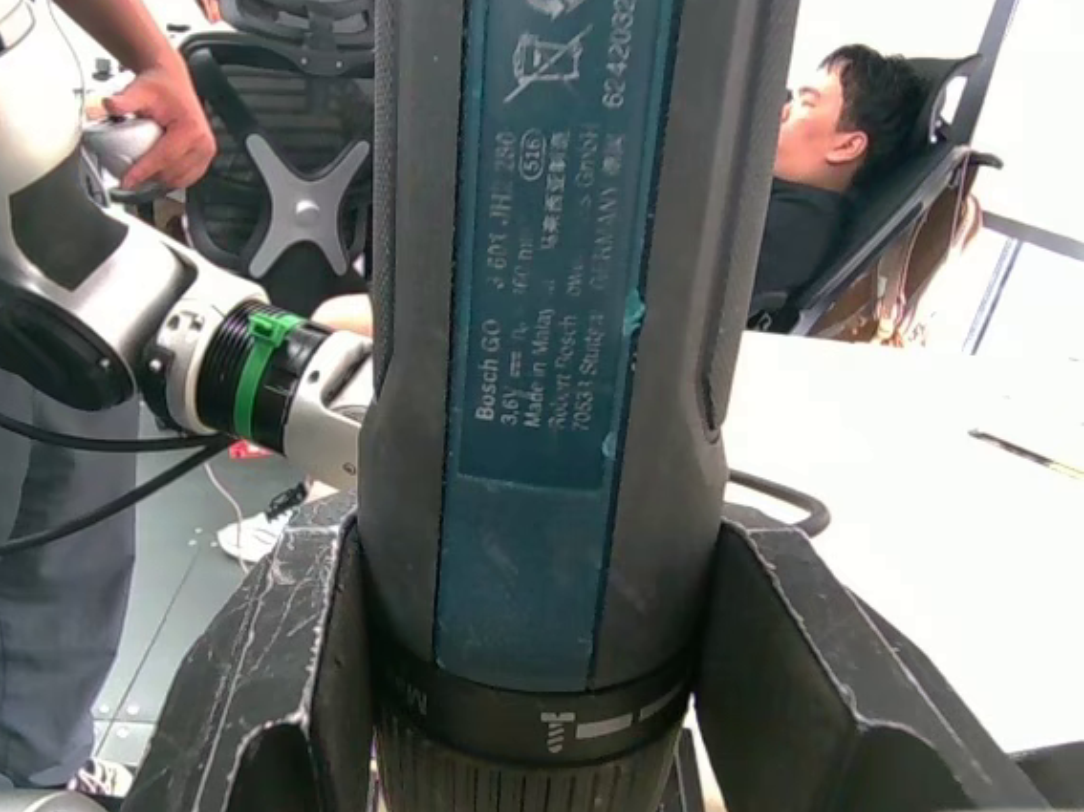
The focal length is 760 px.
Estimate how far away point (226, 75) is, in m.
1.17
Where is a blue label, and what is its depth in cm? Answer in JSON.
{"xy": [568, 48], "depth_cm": 5.7}
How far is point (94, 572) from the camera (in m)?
0.76
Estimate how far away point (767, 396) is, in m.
0.54
